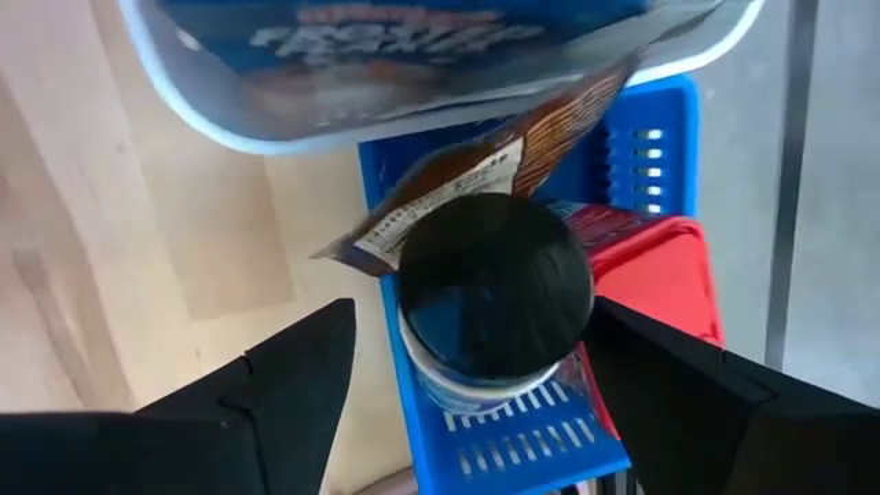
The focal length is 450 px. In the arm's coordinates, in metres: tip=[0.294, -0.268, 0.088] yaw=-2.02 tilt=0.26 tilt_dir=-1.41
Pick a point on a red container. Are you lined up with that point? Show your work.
Red container: pixel (646, 248)
Going straight down, the gripper lands at: (481, 319)
Error right in the picture ≈ 0.054 m
Error up in the picture ≈ 0.013 m
Picture right, in the arm's axes = (cos(yaw), sin(yaw)) = (cos(-2.02), sin(-2.02)) = (-0.434, -0.901)
Picture up, in the arm's axes = (-sin(yaw), cos(yaw)) = (0.901, -0.434)
Move = error right × picture right + error up × picture up = 0.054 × (-0.434, -0.901) + 0.013 × (0.901, -0.434) = (-0.012, -0.054) m
New position = tip + move = (0.294, -0.268) + (-0.012, -0.054) = (0.282, -0.322) m
Distance to move = √((-0.012)² + (-0.054)²) = 0.055 m
Lined up (within 0.02 m)? 0.055 ≥ 0.02, so no
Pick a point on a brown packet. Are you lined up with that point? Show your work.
Brown packet: pixel (505, 160)
Going straight down, the gripper lands at: (481, 319)
Error right in the picture ≈ -0.001 m
Error up in the picture ≈ 0.038 m
Picture right, in the arm's axes = (cos(yaw), sin(yaw)) = (cos(-2.02), sin(-2.02)) = (-0.434, -0.901)
Picture up, in the arm's axes = (-sin(yaw), cos(yaw)) = (0.901, -0.434)
Move = error right × picture right + error up × picture up = -0.001 × (-0.434, -0.901) + 0.038 × (0.901, -0.434) = (0.035, -0.016) m
New position = tip + move = (0.294, -0.268) + (0.035, -0.016) = (0.329, -0.284) m
Distance to move = √(0.035² + (-0.016)²) = 0.038 m
Lined up (within 0.02 m)? 0.038 ≥ 0.02, so no
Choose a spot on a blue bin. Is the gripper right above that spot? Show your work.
Blue bin: pixel (527, 448)
Going straight down, the gripper lands at: (481, 319)
Error right in the picture ≈ 0.041 m
Error up in the picture ≈ -0.086 m
Picture right, in the arm's axes = (cos(yaw), sin(yaw)) = (cos(-2.02), sin(-2.02)) = (-0.434, -0.901)
Picture up, in the arm's axes = (-sin(yaw), cos(yaw)) = (0.901, -0.434)
Move = error right × picture right + error up × picture up = 0.041 × (-0.434, -0.901) + (-0.086) × (0.901, -0.434) = (-0.095, 0.000) m
New position = tip + move = (0.294, -0.268) + (-0.095, 0.000) = (0.199, -0.268) m
Distance to move = √((-0.095)² + 0.000²) = 0.095 m
Lined up (within 0.02 m)? 0.095 ≥ 0.02, so no
